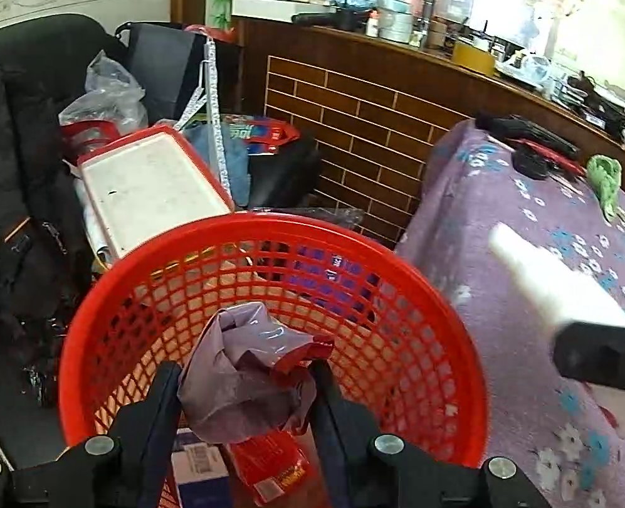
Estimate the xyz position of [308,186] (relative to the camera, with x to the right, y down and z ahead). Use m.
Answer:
(-0.010, -0.185, 1.053)

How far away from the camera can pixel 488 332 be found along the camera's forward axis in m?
0.255

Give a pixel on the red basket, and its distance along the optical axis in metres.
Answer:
[429, 293], 0.222 metres

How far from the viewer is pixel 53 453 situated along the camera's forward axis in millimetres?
391

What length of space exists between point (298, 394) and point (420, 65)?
91.4cm

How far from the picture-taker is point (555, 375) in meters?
0.232

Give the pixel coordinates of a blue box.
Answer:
[204,481]

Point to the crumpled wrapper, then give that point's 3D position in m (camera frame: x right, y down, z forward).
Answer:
(241, 381), at (-0.016, 0.031, 0.088)

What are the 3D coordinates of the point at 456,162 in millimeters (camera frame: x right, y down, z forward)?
(227, -141, 563)

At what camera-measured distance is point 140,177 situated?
66.6cm

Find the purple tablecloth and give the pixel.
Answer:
[624, 456]

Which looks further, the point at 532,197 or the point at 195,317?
the point at 532,197

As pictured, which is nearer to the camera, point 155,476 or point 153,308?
point 155,476

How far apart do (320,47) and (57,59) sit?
679 mm

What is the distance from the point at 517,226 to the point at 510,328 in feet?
0.552

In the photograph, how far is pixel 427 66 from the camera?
0.816 metres

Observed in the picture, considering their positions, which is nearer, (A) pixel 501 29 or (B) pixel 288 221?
(B) pixel 288 221

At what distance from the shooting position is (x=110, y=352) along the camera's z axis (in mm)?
169

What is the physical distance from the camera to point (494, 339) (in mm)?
250

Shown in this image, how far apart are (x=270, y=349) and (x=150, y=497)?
0.046 metres

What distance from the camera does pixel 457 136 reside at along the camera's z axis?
71.2 cm
